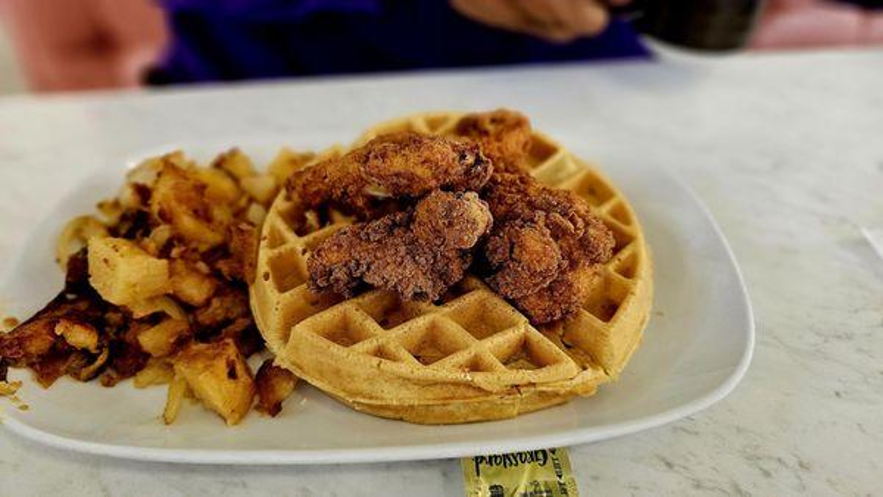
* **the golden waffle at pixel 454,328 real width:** 17.2 cm
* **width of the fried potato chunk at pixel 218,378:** 2.7 cm
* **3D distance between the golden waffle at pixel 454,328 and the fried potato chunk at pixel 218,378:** 10.5 cm
